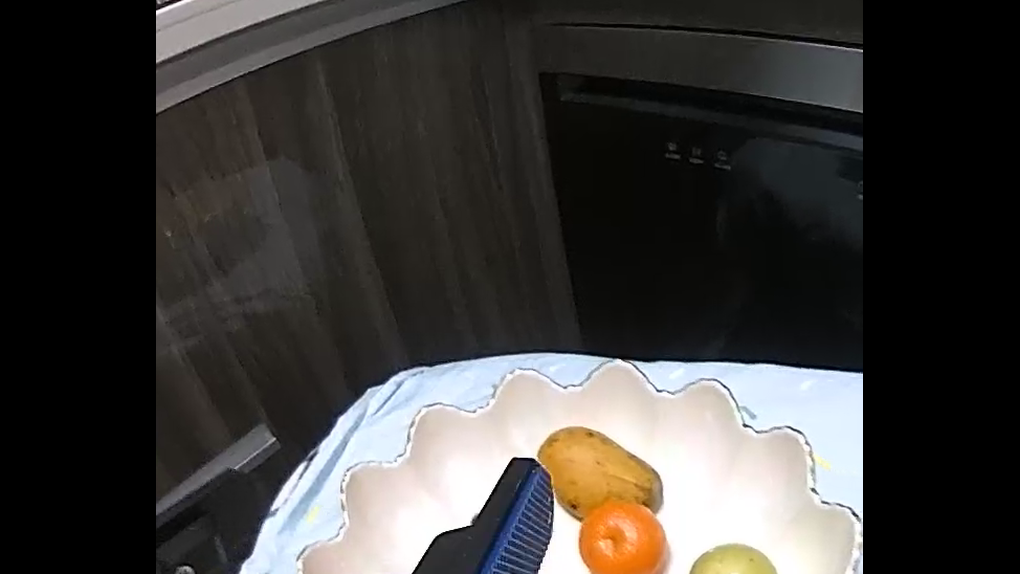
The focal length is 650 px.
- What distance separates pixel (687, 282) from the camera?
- about 64.5 centimeters
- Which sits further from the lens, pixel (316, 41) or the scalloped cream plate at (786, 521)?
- pixel (316, 41)
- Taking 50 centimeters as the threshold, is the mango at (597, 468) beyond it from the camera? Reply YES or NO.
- NO
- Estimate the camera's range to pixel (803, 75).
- about 43.4 centimeters
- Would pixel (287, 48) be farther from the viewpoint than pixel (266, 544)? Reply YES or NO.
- YES
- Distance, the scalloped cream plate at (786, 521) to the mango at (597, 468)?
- about 10.9 centimeters
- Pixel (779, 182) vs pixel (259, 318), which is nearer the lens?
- pixel (779, 182)
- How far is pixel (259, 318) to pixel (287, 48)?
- about 24.0 centimeters
